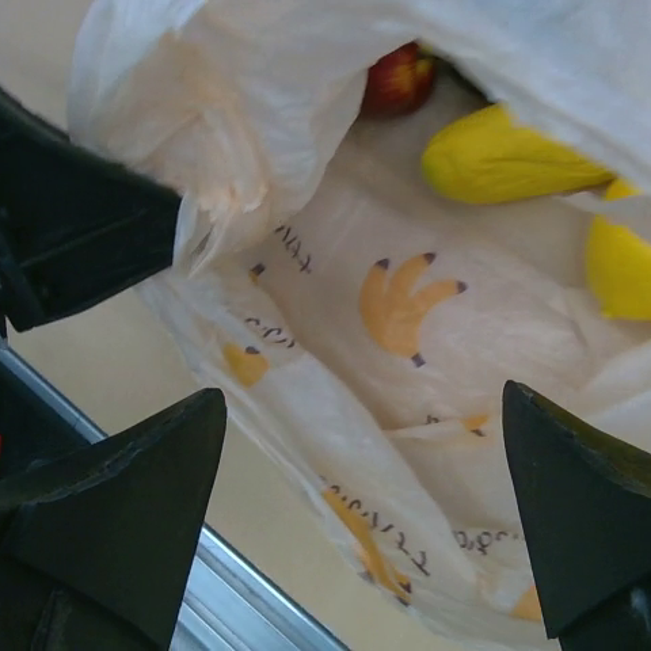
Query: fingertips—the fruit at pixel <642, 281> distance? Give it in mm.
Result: 153
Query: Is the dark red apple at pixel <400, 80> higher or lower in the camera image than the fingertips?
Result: higher
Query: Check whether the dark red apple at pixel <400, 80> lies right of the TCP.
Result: yes
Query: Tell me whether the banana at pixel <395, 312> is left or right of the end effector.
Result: right
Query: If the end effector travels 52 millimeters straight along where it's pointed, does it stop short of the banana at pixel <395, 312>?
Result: yes
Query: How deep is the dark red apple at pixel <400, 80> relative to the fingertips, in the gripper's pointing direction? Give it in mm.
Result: 185
